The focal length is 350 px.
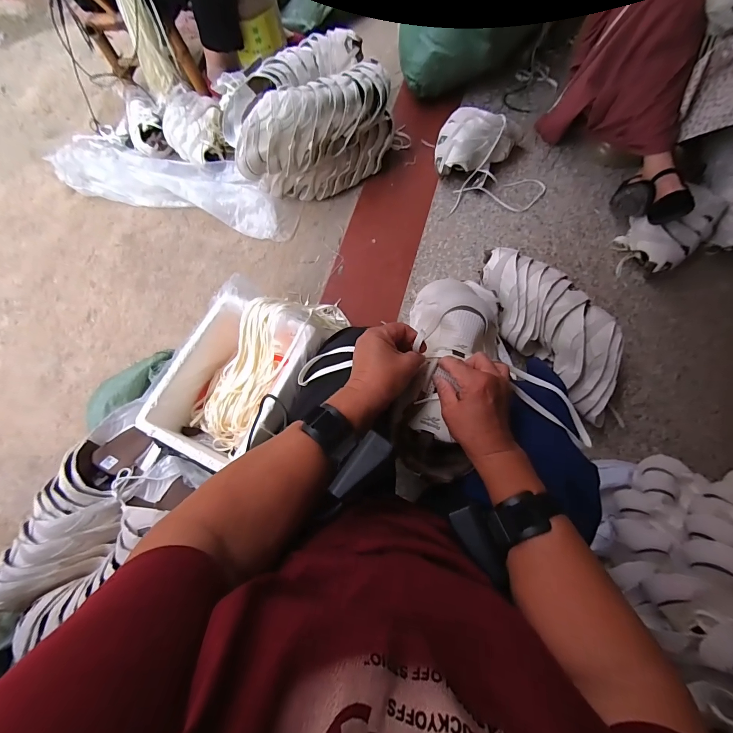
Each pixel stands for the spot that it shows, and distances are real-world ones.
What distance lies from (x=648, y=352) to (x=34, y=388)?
1.644 meters

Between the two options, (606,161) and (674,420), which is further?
(606,161)

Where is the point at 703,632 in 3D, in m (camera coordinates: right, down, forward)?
(0.520, 0.411, 0.539)

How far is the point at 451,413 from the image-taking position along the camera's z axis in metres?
0.371

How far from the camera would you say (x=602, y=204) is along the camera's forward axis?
1.071 meters

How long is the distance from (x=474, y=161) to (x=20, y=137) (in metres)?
1.475

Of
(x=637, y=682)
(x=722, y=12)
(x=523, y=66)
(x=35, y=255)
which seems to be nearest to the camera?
(x=637, y=682)

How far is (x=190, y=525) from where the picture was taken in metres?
0.262

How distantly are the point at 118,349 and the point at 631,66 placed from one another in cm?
148.9

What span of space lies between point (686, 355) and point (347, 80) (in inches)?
44.47

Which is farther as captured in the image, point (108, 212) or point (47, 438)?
point (108, 212)

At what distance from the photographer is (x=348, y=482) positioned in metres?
0.314

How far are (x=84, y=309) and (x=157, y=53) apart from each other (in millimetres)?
844

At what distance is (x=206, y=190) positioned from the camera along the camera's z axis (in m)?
1.001

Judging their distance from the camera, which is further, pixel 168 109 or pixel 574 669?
pixel 168 109

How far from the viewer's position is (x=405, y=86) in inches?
46.06

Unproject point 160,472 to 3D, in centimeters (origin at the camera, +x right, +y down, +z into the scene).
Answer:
(-46.0, 23.7, 78.1)

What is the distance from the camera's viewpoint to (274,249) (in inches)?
40.49

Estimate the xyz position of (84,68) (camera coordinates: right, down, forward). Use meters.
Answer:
(-0.938, -0.993, 1.164)

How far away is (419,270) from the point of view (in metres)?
0.977

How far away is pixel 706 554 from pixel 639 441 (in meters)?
0.319

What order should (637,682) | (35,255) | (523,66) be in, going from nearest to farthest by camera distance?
(637,682), (35,255), (523,66)

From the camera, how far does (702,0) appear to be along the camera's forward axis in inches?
29.77
